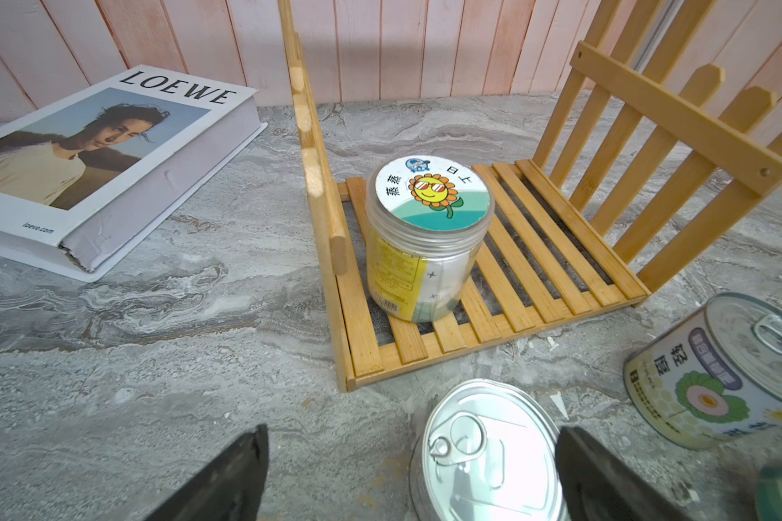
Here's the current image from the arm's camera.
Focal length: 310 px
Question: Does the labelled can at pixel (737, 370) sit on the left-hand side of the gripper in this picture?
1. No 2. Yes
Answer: 1

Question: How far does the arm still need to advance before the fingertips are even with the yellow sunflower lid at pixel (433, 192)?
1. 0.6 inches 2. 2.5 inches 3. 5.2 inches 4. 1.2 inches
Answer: 3

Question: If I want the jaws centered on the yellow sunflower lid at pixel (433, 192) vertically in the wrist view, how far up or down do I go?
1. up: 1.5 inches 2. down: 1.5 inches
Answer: 1

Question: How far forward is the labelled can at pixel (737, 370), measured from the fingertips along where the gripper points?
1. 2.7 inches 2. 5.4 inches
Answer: 1

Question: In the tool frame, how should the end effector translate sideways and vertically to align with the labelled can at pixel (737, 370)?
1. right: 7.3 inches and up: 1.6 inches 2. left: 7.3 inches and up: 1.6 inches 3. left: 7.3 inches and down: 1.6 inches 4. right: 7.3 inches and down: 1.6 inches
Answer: 4

